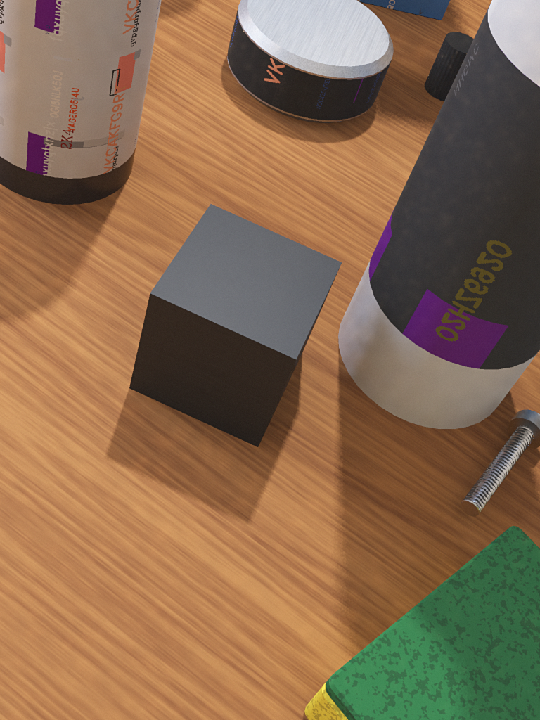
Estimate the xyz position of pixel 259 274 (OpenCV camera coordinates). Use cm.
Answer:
(-0.4, -3.0, 32.3)

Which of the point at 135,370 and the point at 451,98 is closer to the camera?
the point at 451,98

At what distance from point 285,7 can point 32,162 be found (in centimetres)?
17.8

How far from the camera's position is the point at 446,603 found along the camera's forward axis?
0.945ft

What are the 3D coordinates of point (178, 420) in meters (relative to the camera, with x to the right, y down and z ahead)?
(-0.034, 0.022, 0.341)

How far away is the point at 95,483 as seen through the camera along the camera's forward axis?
0.316m

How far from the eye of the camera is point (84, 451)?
0.323 metres

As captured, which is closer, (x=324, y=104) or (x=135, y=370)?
(x=135, y=370)

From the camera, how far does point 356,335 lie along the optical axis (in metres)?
0.367

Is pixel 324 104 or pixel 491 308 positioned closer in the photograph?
pixel 491 308

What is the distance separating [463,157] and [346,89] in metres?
0.190

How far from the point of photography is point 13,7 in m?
0.330

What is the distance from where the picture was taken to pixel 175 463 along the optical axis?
329mm

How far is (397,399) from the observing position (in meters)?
0.362

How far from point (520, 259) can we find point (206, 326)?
0.105 meters

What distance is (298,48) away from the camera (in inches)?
17.96

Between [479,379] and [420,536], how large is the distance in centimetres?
6.3
